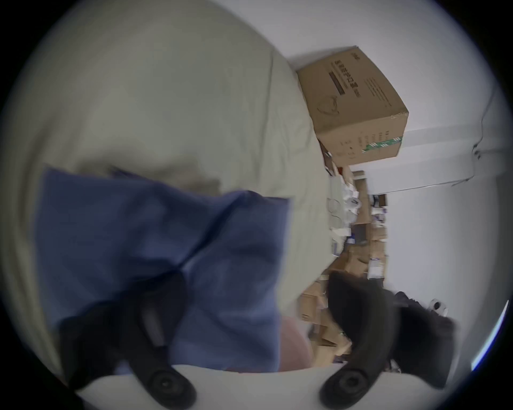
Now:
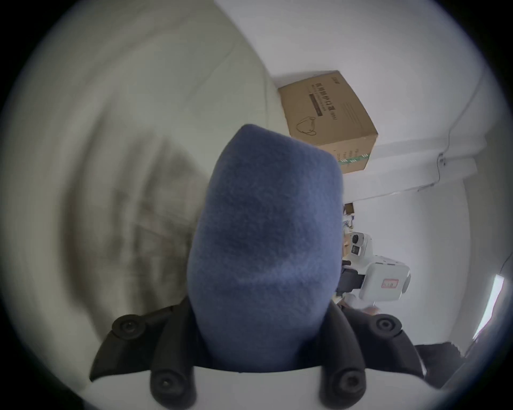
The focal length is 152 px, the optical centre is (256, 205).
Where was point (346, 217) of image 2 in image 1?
[378, 210]
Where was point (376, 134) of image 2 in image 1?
[406, 112]
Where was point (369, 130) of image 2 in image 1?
[398, 107]
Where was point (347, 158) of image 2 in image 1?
[376, 142]
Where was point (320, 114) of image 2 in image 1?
[342, 93]
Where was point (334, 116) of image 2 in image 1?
[358, 94]
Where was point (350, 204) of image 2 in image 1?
[383, 196]
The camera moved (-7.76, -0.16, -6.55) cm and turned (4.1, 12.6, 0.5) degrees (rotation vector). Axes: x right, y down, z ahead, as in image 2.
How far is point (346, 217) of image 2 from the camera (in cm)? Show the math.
Match in image 1: (378, 210)
Lens distortion: too large to triangulate
Estimated depth ≈ 243.9 cm
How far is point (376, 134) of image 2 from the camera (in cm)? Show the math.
Match in image 1: (406, 112)
Lens distortion: too large to triangulate
Estimated depth ≈ 58.3 cm
